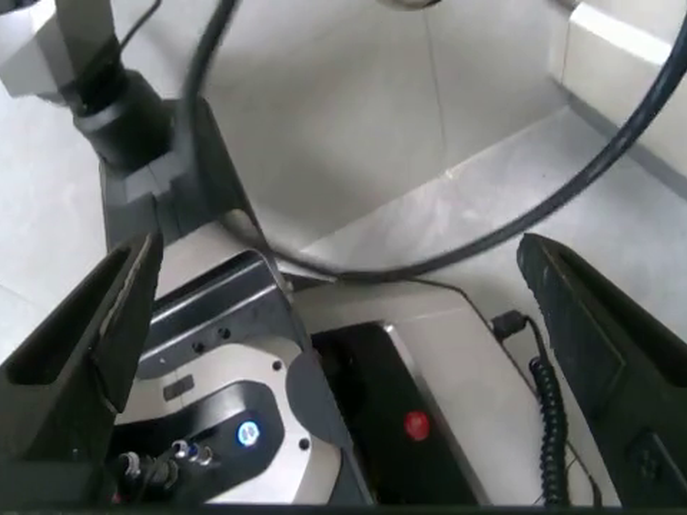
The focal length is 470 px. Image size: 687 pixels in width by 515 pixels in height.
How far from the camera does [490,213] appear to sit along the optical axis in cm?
84.0

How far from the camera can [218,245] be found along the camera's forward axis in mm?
378

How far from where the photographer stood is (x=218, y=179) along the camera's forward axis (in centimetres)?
42.8

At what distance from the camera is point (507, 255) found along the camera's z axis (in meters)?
0.800

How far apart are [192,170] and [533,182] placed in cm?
63.5

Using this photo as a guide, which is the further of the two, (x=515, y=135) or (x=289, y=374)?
(x=515, y=135)

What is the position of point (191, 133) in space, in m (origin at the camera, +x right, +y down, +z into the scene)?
(-0.151, -0.123, 0.454)

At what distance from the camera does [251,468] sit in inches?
12.54

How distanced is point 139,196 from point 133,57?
0.213 meters

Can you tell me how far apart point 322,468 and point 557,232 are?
63.8cm

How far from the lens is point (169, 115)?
1.503 ft

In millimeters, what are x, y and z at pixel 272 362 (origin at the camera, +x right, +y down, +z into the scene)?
(-53, 78, 345)

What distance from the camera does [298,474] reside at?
0.304 metres

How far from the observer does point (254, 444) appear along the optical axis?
1.066 feet

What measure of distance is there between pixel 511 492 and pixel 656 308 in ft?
1.250

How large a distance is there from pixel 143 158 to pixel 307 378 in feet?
0.896

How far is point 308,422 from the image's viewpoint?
1.053ft

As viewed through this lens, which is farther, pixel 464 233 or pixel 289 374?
pixel 464 233

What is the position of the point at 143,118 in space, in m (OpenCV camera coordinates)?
(-0.186, -0.130, 0.423)

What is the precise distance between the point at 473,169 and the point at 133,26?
24.17 inches
